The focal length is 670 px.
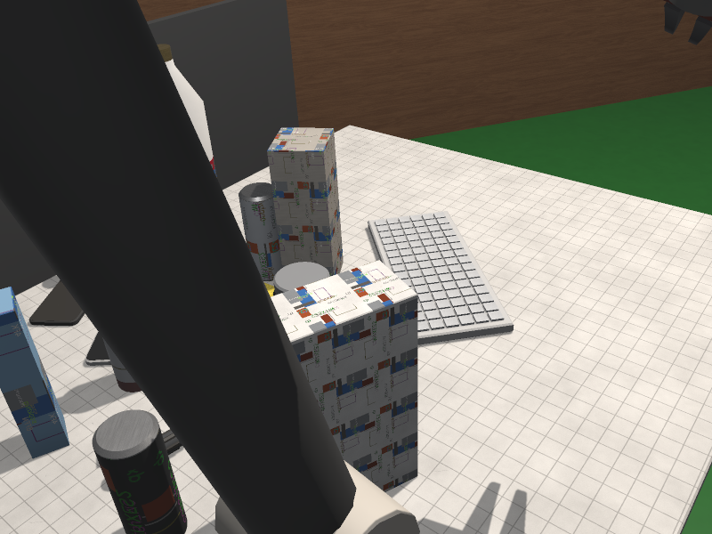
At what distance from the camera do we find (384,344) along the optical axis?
547 millimetres

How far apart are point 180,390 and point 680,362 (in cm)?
67.3

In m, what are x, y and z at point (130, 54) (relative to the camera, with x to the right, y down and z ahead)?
(-0.067, -0.063, 0.200)

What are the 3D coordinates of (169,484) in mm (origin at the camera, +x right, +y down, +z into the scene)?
(-159, 186, 575)

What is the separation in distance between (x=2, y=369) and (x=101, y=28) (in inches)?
21.48

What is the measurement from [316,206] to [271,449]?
56.7cm

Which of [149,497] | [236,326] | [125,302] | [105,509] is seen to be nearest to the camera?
[125,302]

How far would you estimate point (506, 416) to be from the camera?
71.9 centimetres

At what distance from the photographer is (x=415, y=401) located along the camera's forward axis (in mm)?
601

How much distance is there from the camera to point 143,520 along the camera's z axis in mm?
569

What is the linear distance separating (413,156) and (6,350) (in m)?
0.84

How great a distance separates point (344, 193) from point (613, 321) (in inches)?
20.31

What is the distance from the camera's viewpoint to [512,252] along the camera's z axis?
0.99 metres

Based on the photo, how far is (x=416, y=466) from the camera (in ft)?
2.13

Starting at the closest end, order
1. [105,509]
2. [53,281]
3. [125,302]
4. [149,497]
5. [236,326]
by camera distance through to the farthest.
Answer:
[125,302] < [236,326] < [149,497] < [105,509] < [53,281]

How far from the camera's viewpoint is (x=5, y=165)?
0.20m

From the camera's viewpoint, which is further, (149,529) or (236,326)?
(149,529)

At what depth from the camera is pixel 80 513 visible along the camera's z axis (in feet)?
2.10

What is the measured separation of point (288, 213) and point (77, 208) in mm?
661

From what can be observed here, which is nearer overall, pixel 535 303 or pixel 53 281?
pixel 535 303

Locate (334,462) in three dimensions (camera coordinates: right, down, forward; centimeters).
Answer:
(-1.2, 10.6, 36.6)

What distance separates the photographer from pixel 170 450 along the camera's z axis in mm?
690

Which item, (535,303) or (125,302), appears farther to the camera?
(535,303)
